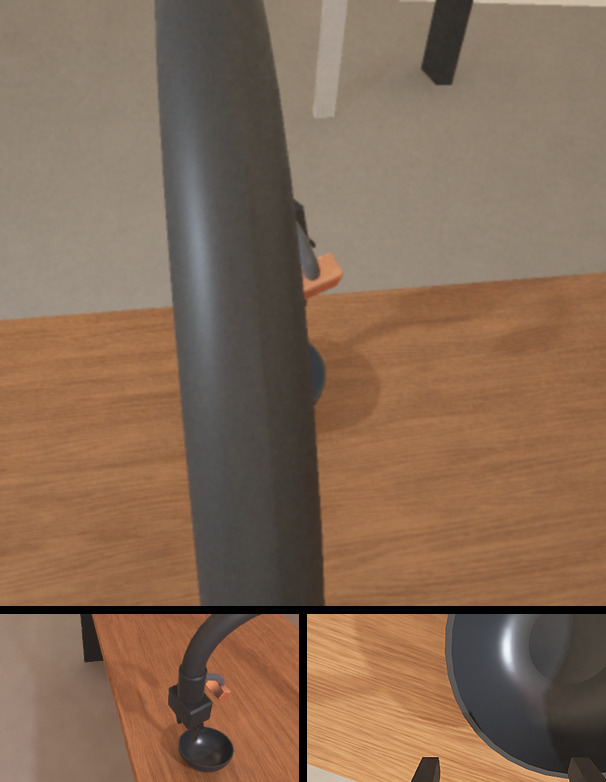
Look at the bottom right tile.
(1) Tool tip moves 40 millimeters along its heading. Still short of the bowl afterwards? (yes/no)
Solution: yes
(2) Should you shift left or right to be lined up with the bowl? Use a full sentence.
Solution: Measured against the claw, the bowl lies right.
